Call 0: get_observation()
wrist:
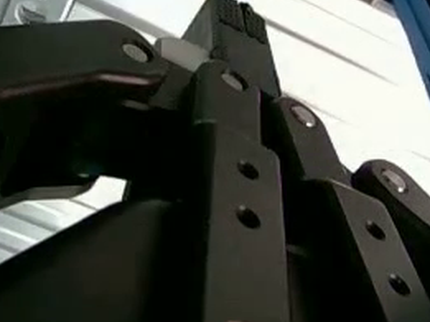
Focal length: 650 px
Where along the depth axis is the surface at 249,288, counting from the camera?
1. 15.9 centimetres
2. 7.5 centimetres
2
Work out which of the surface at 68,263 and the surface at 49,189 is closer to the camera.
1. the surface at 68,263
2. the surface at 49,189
1
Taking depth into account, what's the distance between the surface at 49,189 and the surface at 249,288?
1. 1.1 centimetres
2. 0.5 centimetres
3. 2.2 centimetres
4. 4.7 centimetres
4
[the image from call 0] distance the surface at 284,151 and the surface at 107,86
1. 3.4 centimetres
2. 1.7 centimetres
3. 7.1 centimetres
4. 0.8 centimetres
1
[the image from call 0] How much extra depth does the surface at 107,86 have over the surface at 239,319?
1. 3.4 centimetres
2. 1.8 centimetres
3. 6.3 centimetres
1
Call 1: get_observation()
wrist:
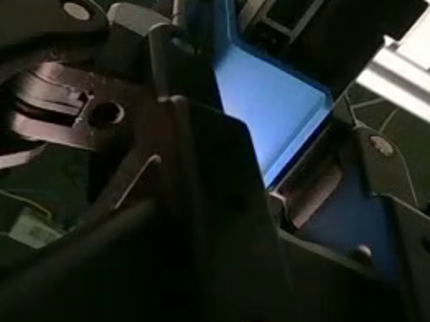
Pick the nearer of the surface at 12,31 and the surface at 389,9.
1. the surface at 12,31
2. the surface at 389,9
1
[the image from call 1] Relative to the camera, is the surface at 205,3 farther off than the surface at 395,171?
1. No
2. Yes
2
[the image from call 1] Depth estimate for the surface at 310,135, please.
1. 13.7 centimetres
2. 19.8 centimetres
1
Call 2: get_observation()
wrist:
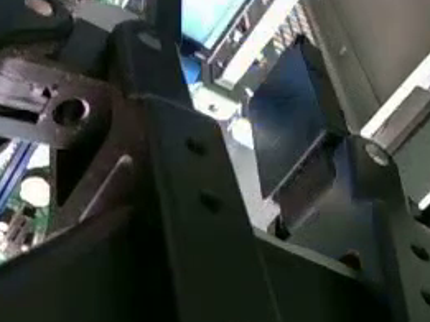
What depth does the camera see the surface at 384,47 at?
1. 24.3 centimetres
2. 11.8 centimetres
1
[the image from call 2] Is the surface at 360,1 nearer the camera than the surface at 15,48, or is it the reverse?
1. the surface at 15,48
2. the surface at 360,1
1
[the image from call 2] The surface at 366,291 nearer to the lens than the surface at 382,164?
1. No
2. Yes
2
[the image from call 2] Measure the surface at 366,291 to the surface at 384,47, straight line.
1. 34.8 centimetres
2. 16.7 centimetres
2
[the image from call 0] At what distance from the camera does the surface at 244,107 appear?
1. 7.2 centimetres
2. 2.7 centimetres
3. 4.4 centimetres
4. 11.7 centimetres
4
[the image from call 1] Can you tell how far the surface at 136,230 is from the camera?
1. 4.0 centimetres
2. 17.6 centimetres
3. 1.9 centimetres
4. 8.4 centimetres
4
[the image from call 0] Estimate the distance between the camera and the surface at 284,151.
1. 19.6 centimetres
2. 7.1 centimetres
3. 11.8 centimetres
3
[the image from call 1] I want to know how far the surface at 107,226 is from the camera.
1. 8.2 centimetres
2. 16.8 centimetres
1
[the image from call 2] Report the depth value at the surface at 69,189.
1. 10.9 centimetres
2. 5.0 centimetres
1
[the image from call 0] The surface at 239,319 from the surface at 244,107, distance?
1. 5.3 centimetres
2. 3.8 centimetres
1
